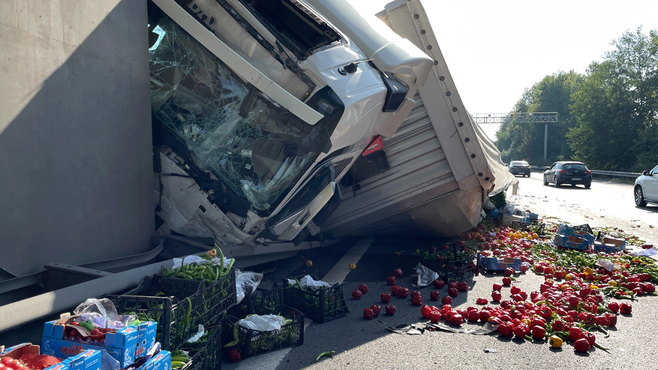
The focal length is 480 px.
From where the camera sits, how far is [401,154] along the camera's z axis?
6.79 m

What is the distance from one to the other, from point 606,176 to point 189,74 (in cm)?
3972

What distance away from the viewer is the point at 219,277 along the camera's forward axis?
3.63 metres

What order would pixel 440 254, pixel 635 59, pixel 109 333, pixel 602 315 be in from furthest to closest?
pixel 635 59
pixel 440 254
pixel 602 315
pixel 109 333

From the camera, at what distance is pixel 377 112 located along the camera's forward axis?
5.23 meters

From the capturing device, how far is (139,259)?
4.45m

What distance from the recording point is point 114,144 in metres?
4.35

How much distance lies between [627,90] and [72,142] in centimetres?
5168

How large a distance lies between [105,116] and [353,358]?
9.75 feet

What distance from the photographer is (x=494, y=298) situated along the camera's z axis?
5152 mm

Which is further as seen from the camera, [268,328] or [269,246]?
[269,246]

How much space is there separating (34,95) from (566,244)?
311 inches

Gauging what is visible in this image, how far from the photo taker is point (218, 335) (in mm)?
3342

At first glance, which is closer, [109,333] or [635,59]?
[109,333]

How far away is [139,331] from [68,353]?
1.06 feet

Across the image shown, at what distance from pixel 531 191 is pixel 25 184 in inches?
912

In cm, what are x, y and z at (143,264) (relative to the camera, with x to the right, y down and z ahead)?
(-173, 74, 445)

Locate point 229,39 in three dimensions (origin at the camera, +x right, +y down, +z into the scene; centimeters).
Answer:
(-100, -145, 476)

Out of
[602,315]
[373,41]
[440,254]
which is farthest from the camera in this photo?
[440,254]

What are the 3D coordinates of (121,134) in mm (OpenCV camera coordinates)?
(-1924, -465, 4434)

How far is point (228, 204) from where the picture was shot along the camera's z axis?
5.00 meters

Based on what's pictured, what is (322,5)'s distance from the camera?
5457 millimetres
